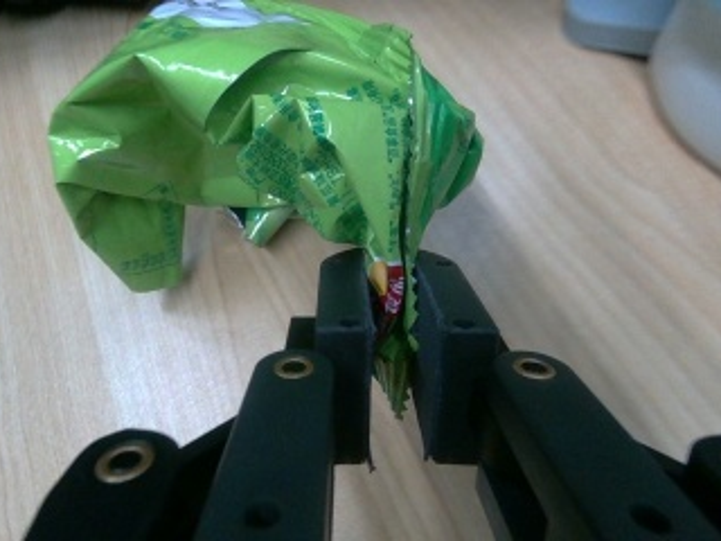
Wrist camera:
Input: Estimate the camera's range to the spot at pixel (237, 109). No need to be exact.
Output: Around 90 mm.
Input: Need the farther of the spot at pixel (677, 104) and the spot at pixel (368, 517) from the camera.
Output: The spot at pixel (677, 104).
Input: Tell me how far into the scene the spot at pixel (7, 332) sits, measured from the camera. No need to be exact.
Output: Around 147 mm.
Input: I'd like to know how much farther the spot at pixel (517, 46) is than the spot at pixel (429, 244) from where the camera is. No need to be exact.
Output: Around 33 mm.
